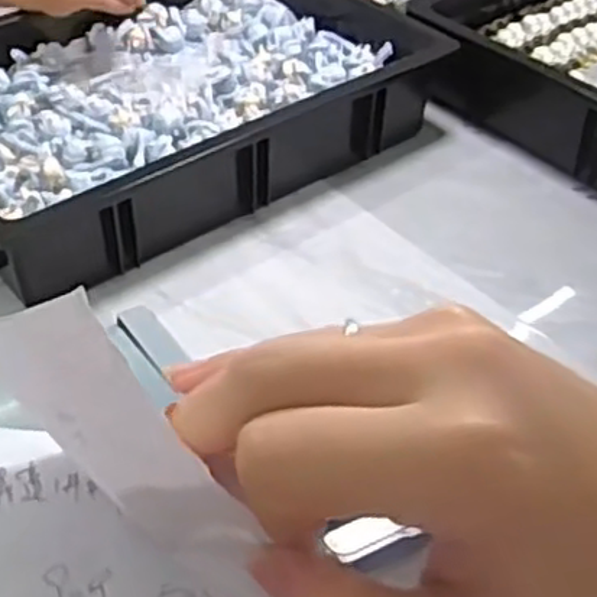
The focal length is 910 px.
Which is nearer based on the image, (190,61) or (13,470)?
(13,470)

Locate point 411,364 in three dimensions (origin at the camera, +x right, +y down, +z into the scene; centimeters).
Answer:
(2.2, 1.3, 18.4)

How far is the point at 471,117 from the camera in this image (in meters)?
0.837

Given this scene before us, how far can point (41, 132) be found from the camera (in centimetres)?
74.3

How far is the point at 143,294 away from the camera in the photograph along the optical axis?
2.263ft

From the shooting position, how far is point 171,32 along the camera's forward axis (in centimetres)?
87.3

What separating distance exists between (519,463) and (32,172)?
0.595 meters

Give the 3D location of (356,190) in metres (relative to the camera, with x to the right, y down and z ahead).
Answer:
(0.050, -0.095, 0.793)

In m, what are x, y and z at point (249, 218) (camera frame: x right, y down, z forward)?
(-0.041, -0.066, 0.751)

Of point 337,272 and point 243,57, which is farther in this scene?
point 243,57

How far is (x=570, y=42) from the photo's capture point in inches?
34.14

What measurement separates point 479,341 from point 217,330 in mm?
496

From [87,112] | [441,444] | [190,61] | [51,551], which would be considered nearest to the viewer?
[441,444]

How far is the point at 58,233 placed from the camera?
0.645 meters

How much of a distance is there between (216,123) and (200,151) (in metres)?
0.073

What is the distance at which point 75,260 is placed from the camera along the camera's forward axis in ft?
2.172

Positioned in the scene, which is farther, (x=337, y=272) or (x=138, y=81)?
(x=138, y=81)

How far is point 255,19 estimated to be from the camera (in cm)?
89.0

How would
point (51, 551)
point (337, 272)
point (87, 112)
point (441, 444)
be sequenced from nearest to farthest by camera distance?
point (441, 444) < point (51, 551) < point (337, 272) < point (87, 112)

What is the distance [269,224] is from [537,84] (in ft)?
0.826

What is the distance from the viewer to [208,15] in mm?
891

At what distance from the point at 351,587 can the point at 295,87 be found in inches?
25.45
